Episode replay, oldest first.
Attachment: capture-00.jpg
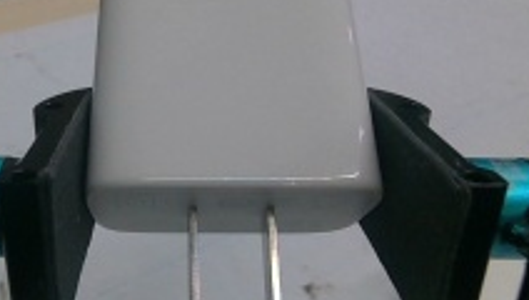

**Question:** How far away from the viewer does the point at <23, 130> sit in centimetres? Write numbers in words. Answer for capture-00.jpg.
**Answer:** Twenty-seven centimetres

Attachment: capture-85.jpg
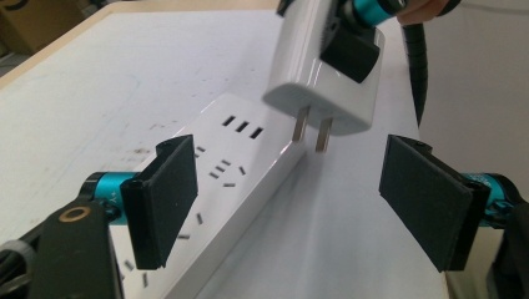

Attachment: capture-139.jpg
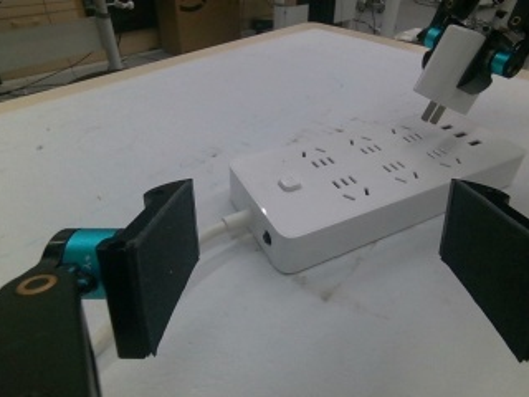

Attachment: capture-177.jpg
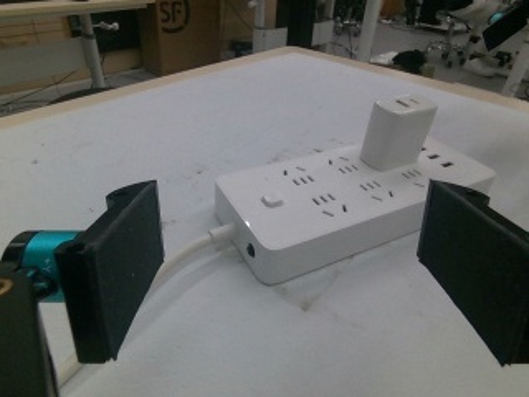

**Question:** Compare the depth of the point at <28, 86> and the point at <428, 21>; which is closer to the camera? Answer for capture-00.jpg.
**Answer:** The point at <28, 86>

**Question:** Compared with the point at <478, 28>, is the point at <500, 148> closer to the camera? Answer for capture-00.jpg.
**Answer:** Yes

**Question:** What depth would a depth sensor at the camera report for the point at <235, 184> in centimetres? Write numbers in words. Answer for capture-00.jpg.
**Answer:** Nine centimetres

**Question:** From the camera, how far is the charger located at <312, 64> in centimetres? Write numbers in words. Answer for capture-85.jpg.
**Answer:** Eleven centimetres

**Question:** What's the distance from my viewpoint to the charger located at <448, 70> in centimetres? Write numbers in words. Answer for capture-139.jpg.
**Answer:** Twenty-four centimetres

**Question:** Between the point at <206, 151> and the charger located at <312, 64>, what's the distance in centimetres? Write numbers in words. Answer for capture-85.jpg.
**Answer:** Eleven centimetres

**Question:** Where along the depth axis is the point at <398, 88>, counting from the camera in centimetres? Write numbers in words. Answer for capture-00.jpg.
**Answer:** Thirty-six centimetres

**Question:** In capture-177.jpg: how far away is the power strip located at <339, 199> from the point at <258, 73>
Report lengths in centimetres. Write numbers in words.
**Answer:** Thirty-eight centimetres

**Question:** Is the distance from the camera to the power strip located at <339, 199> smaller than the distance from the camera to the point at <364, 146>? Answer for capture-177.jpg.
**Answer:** Yes

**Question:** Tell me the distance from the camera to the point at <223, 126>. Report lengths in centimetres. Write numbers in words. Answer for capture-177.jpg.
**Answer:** Forty centimetres

